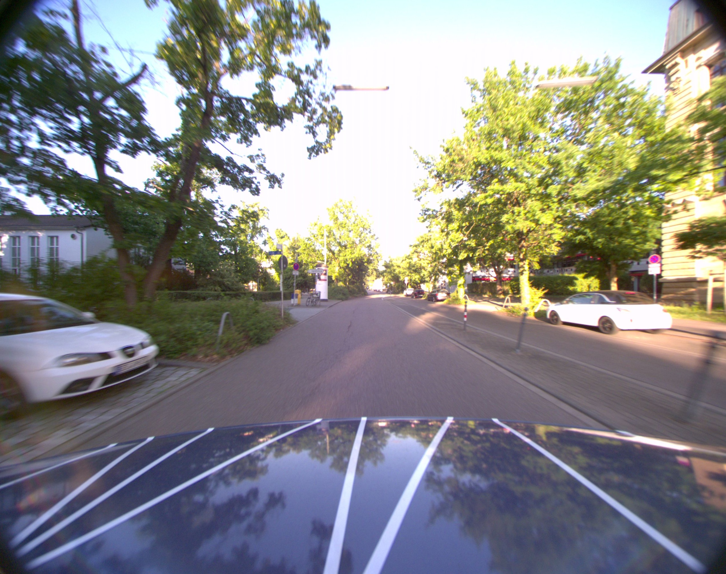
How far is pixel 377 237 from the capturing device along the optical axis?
44.3 m

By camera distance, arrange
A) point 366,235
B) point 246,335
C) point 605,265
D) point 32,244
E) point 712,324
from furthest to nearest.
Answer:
point 366,235
point 32,244
point 605,265
point 712,324
point 246,335

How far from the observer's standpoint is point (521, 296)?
49.6 ft

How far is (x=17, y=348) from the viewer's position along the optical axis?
321 cm

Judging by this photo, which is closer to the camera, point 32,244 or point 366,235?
point 32,244

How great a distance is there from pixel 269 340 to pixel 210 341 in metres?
1.76

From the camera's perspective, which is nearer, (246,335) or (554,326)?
(246,335)

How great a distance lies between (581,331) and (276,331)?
1147cm

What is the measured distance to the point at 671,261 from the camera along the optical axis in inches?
650

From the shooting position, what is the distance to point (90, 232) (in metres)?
23.5

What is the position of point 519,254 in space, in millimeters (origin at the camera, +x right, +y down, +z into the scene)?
(9179, -2065, 15106)

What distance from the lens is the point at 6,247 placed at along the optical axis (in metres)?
23.2

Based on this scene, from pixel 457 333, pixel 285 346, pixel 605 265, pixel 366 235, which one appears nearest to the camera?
pixel 285 346

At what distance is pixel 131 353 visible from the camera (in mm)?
3917

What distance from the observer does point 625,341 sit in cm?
805

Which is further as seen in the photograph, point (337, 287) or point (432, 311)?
point (337, 287)

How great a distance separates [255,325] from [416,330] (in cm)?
576

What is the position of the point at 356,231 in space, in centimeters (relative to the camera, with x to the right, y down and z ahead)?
(-117, -855, 3751)

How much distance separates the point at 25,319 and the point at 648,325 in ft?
47.1

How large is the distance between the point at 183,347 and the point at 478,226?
16379 millimetres

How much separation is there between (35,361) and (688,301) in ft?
88.3

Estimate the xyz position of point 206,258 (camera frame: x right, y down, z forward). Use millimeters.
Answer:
(-16612, -3247, 26709)

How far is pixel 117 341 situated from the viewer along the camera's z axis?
408 centimetres
